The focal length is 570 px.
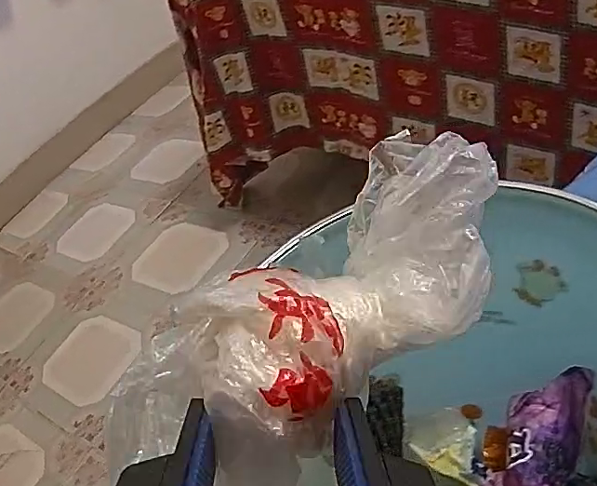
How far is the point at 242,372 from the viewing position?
10.9 centimetres

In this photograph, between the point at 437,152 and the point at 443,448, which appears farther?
the point at 443,448

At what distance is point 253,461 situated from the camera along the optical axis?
0.367 ft

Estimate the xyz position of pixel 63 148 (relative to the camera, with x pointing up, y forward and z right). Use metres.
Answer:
(0.299, 1.653, -0.721)

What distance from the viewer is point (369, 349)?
0.123 metres

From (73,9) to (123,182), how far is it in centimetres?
59.1

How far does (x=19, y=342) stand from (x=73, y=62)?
914mm

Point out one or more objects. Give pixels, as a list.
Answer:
- clear bag (320, 315)

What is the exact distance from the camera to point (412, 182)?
14.5 centimetres

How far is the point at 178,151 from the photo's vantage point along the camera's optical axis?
61.54 inches

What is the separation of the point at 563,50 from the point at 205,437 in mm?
741

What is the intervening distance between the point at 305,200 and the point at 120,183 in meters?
0.566

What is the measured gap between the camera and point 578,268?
10.28 inches

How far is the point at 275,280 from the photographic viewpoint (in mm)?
125

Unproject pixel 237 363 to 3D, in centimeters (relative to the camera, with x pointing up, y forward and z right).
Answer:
(-2.4, 11.0, -1.2)

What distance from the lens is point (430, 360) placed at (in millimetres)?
337

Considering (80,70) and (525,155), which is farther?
(80,70)

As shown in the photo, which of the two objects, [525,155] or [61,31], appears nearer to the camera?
[525,155]
